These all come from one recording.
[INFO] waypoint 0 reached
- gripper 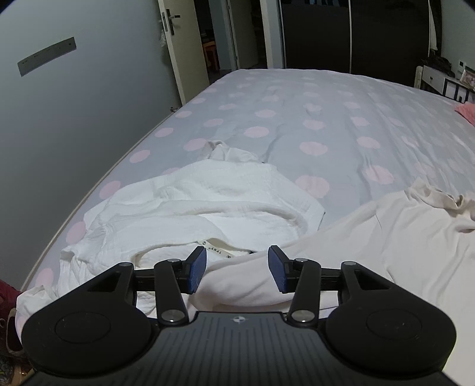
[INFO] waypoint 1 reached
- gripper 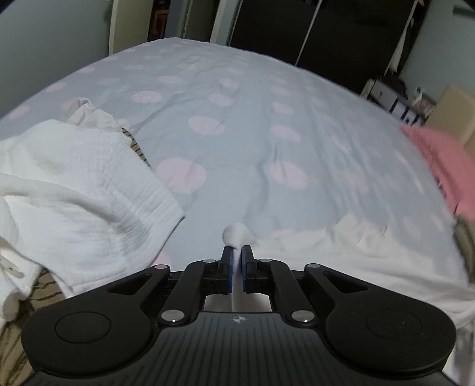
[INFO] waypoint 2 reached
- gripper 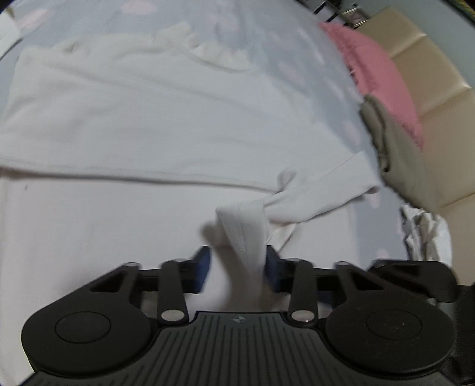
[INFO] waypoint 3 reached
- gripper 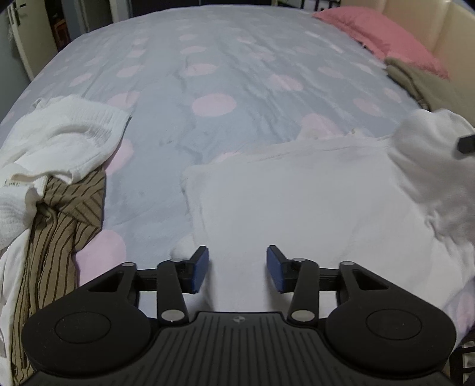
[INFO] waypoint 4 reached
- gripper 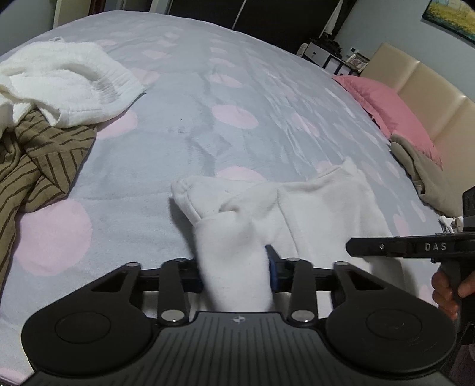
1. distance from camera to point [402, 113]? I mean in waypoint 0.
about 27.0in
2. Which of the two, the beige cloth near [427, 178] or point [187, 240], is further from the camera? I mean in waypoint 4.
the beige cloth near [427, 178]
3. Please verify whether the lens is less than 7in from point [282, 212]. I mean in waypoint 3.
no
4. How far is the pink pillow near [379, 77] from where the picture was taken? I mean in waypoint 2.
about 30.0in
